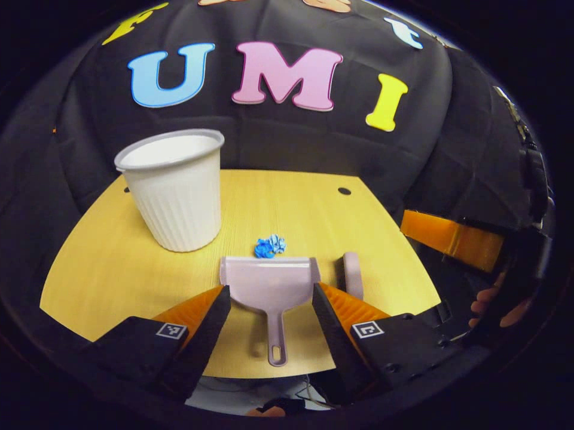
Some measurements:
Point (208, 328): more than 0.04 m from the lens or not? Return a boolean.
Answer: true
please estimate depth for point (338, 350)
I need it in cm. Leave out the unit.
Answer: 7.6
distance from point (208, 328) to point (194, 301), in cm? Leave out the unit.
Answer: 2.7
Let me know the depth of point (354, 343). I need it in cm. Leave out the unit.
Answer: 6.5
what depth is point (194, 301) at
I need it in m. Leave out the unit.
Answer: 0.110
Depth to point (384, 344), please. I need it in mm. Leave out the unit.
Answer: 57
